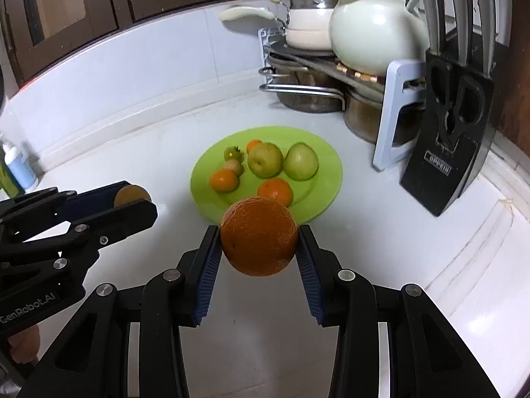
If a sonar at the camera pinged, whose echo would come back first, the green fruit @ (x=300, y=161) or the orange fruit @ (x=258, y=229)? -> the orange fruit
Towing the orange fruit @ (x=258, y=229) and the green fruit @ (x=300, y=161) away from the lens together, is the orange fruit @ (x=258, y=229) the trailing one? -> yes
